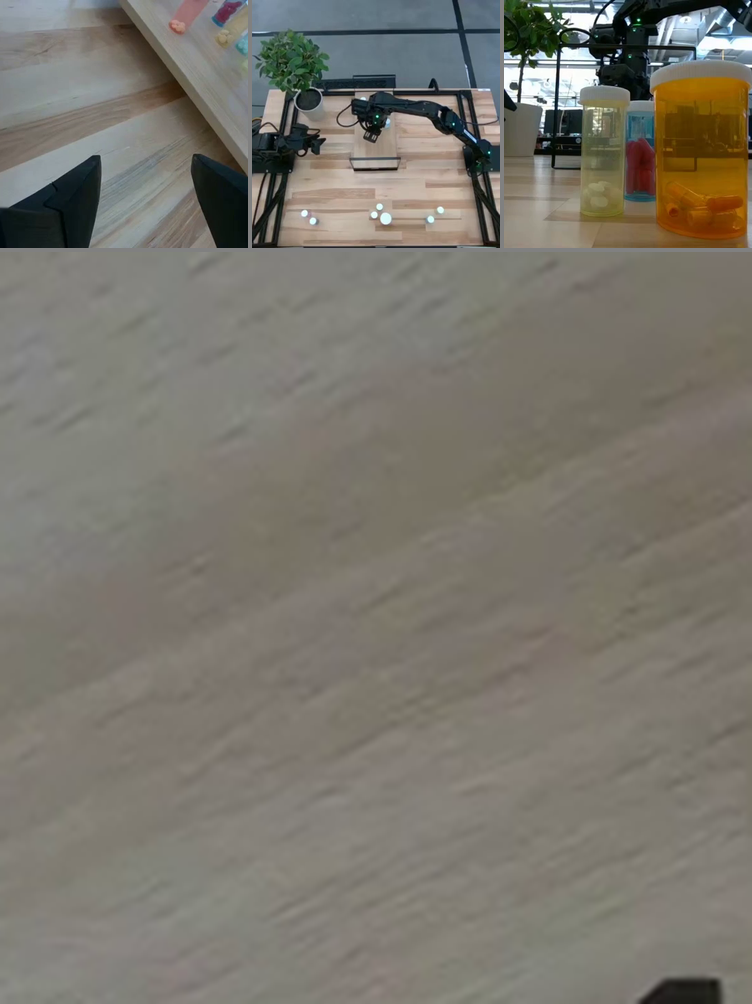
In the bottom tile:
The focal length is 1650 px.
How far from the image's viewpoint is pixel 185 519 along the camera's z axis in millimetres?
145

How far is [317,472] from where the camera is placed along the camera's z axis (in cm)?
14.1

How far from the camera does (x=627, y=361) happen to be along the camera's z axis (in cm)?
13.3

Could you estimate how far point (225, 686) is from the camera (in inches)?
5.81

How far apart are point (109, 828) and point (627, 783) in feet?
0.15

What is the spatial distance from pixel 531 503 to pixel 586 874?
0.03m

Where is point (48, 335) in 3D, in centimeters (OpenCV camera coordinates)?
(-2.5, -2.3, 14.4)

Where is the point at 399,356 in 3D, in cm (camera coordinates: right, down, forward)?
(0.2, -2.2, 13.8)

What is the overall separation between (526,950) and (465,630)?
2.9 centimetres

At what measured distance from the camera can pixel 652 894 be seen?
143 millimetres

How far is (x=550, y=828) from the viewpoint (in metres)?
0.14

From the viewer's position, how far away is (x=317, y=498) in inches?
5.59

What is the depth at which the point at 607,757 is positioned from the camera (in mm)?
141

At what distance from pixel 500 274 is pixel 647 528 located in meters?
0.02

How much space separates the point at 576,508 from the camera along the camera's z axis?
137 millimetres

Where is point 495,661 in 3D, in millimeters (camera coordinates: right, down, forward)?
(10, 3, 141)

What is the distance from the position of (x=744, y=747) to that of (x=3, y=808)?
0.07 meters
